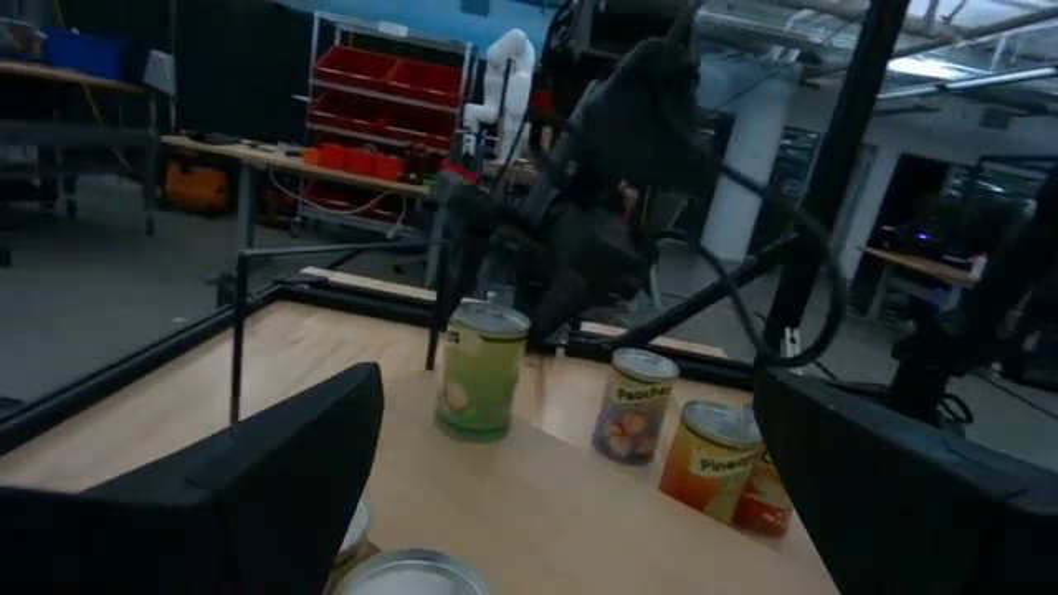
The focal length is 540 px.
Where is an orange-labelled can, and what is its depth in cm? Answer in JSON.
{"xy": [714, 448], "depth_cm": 42.5}
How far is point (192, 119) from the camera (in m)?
3.595
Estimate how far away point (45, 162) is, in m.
3.264
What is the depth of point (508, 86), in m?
2.654
